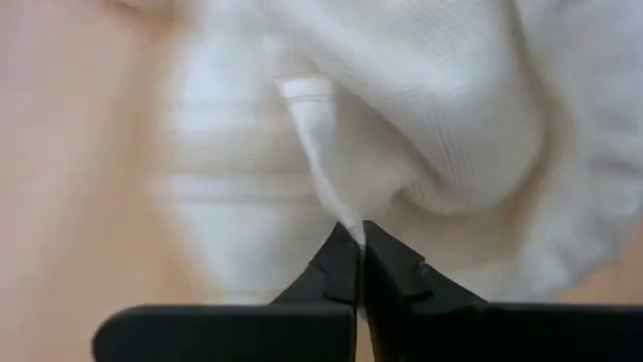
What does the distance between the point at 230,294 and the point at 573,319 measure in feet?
0.511

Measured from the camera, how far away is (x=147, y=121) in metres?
0.219

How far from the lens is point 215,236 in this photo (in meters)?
0.180

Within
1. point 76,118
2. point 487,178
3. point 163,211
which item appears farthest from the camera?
point 76,118

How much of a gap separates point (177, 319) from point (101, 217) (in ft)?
0.640

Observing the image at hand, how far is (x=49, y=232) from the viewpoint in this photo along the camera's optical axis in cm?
19.0

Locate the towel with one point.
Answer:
(337, 215)

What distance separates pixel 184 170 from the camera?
19.9cm

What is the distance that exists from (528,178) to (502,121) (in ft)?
0.101

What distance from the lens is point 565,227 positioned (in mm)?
144

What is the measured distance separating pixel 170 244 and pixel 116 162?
7.3cm

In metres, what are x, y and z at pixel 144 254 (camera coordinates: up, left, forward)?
(-0.039, 0.100, 0.180)

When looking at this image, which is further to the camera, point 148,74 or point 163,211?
point 148,74

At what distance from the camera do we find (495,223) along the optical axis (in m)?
0.150

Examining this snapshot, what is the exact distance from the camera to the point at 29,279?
0.588 ft

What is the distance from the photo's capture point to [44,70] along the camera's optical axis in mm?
249

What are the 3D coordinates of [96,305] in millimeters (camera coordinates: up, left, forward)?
(-64, 120, 170)

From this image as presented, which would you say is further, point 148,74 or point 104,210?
point 148,74
